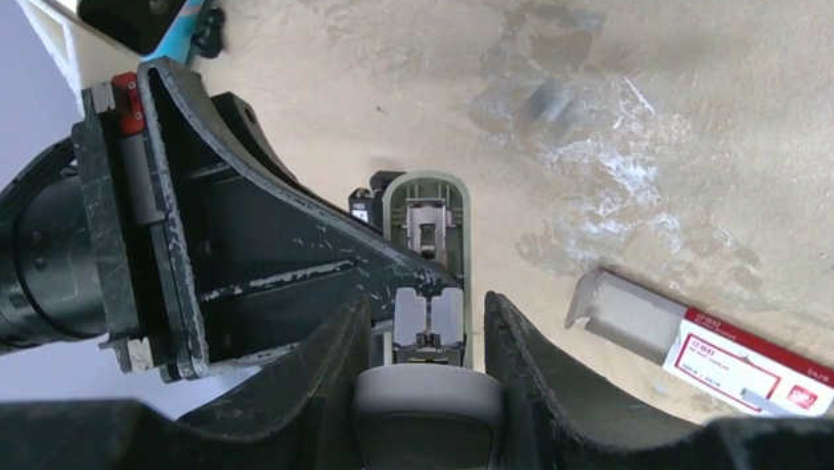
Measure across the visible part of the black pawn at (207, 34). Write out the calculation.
Real size ≈ 3.2 cm
Opposite edges: (206, 58), (210, 10)
Size in pixels = sqrt((210 - 206)^2 + (58 - 10)^2) = 48 px
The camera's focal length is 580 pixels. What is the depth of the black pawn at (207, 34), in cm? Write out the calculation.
Distance = focal length * real size / size in pixels = 580 * 3.2 / 48 = 38.7 cm
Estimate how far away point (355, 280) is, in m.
0.18
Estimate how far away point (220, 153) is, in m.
0.18
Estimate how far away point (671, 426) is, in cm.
6.7
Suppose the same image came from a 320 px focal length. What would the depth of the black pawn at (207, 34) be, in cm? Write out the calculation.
Distance = focal length * real size / size in pixels = 320 * 3.2 / 48 = 21.3 cm
